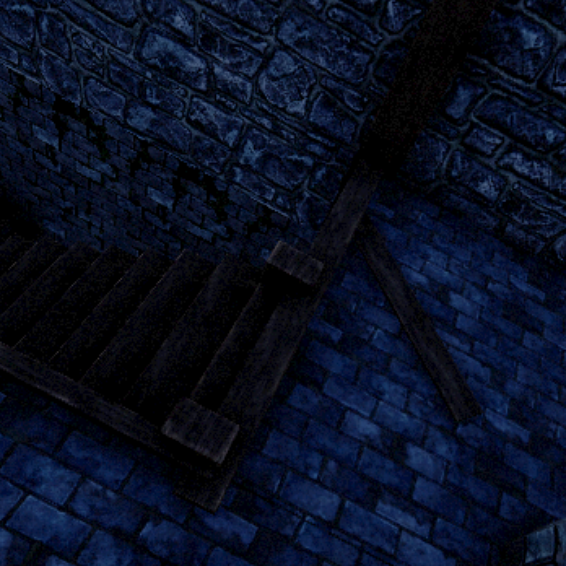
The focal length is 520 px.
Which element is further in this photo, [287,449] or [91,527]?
[287,449]

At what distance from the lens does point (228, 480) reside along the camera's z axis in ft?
8.74

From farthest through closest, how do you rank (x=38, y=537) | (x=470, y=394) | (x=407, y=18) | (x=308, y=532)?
(x=407, y=18) → (x=470, y=394) → (x=308, y=532) → (x=38, y=537)

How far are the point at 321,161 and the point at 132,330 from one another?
2.56m

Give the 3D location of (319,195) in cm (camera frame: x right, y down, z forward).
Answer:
(37, -83, 542)

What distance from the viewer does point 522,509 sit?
10.3ft

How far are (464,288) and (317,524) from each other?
242 cm

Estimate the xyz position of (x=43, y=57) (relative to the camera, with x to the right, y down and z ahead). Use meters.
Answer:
(-2.43, -2.23, 5.65)

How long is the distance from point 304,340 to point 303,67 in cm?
247

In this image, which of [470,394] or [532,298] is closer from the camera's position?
[470,394]

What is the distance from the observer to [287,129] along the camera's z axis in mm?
5093

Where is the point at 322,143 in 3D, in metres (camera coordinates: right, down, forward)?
(0.37, -1.24, 5.05)

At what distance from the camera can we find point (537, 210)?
4654mm

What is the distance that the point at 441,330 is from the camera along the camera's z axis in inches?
155

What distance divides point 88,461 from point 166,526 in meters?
0.53

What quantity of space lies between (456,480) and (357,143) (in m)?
3.06

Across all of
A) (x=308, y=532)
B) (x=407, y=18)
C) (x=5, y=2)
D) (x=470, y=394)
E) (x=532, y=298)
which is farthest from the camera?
(x=5, y=2)

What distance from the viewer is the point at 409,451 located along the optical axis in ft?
10.4

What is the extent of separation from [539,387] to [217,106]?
12.4ft

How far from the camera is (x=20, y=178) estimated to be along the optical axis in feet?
23.0

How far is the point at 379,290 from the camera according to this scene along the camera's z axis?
4.01 meters

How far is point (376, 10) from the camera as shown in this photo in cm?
420

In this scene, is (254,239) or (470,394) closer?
(470,394)
